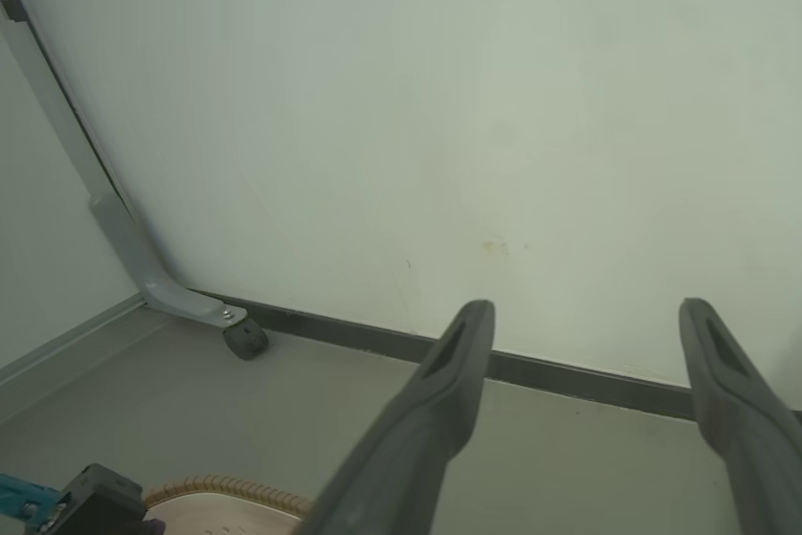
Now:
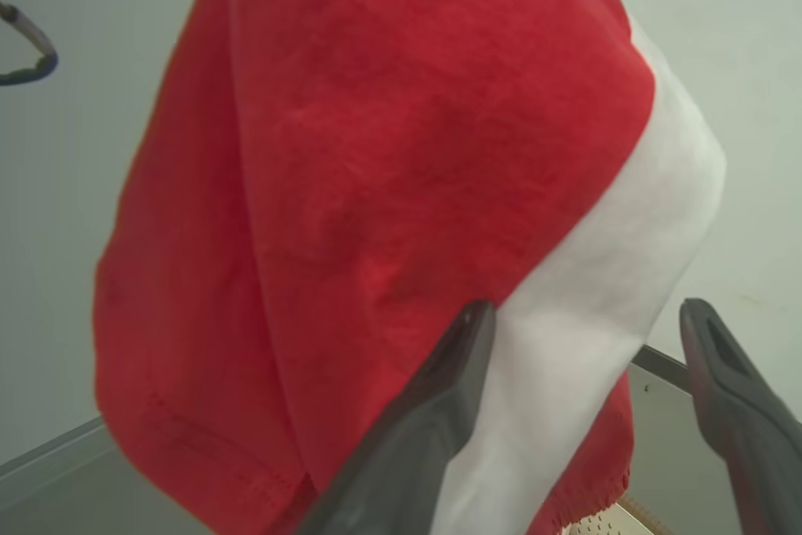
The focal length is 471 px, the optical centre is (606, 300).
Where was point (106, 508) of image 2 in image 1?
out of view
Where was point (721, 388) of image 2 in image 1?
on the gripper
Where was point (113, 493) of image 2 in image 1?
out of view
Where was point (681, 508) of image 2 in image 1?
[445, 497]
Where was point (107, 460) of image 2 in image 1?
out of view
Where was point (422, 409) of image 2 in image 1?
on the gripper
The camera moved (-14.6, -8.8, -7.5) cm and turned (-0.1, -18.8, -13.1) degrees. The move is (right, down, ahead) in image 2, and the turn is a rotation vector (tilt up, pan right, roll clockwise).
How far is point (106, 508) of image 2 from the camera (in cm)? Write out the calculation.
Match in image 1: out of view, so can't triangulate
Depth by eye ≈ 59.2 cm
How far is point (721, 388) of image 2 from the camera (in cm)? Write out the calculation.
Match in image 1: it moves with the camera, so can't triangulate
Depth by eye ≈ 8.7 cm
